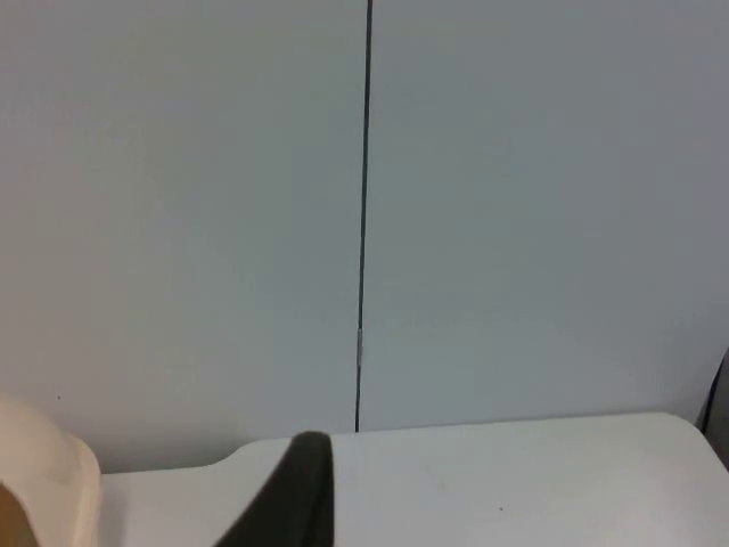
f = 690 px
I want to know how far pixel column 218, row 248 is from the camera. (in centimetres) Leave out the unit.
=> 57.9
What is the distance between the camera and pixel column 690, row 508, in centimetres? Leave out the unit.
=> 67.2
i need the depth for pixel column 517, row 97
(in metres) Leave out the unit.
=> 0.527
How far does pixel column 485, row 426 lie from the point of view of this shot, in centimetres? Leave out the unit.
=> 75.8
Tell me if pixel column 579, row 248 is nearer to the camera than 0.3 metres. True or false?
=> false
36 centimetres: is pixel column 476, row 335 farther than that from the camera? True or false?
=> true
